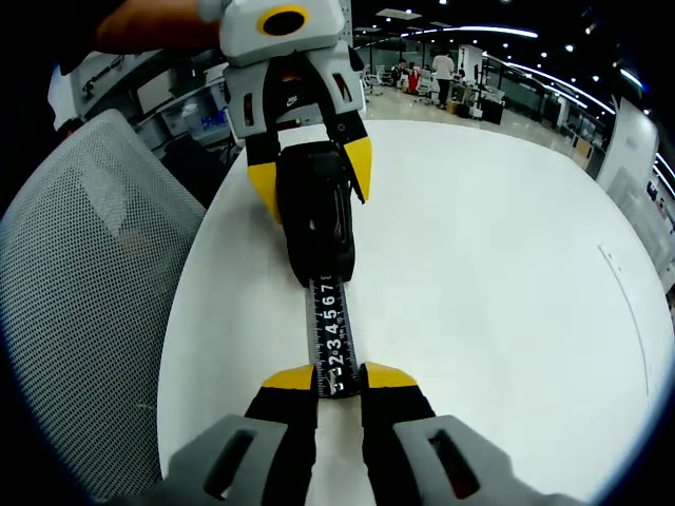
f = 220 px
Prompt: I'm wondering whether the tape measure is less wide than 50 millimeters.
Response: Yep.

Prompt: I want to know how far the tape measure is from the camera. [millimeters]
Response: The camera depth at the tape measure is 114 millimeters.

